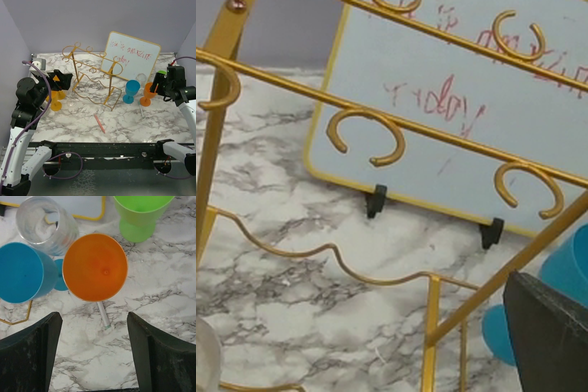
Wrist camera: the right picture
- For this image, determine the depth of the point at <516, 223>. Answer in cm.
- About 68.9 centimetres.
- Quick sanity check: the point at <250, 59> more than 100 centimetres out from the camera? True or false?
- False.
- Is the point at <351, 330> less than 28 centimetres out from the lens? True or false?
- False.
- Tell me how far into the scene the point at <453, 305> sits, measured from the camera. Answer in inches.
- About 24.5 inches.
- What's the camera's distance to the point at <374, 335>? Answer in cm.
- About 56.5 centimetres.
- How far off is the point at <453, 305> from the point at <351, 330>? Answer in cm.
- About 12.6 centimetres.
